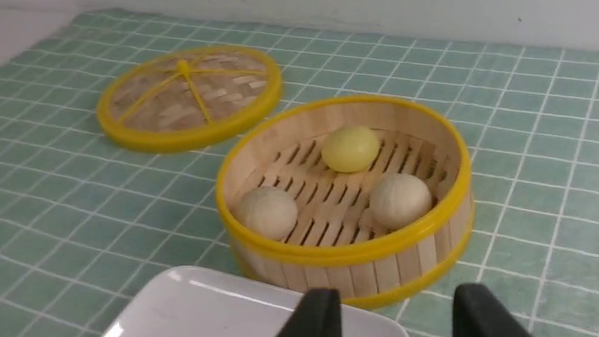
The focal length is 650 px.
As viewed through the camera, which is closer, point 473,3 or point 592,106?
point 592,106

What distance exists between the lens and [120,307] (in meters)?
0.584

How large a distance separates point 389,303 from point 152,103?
0.428 metres

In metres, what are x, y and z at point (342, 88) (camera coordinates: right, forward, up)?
(0.054, 0.822, 0.101)

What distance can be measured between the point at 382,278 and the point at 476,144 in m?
0.237

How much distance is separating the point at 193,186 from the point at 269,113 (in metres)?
0.147

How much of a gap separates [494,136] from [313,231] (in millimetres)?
244

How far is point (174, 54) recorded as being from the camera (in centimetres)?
91.4

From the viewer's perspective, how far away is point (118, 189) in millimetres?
730

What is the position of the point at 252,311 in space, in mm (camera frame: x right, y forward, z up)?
(-37, 527, -114)

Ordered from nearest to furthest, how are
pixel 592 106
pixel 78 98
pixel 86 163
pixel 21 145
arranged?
pixel 592 106, pixel 86 163, pixel 21 145, pixel 78 98

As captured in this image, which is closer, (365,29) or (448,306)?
(448,306)

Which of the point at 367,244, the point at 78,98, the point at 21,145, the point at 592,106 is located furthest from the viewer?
the point at 78,98

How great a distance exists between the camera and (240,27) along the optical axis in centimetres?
102.8

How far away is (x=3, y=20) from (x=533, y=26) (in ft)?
3.039

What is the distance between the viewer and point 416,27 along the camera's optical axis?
893 millimetres

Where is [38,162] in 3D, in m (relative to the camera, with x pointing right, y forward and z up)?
(-0.303, 0.807, 0.007)

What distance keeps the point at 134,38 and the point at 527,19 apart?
605 mm

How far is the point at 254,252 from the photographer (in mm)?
518

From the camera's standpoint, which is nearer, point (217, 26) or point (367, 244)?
point (367, 244)

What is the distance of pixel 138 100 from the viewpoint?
82.6 cm

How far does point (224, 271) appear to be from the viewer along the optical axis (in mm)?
591

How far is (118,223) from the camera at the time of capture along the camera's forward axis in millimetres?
681
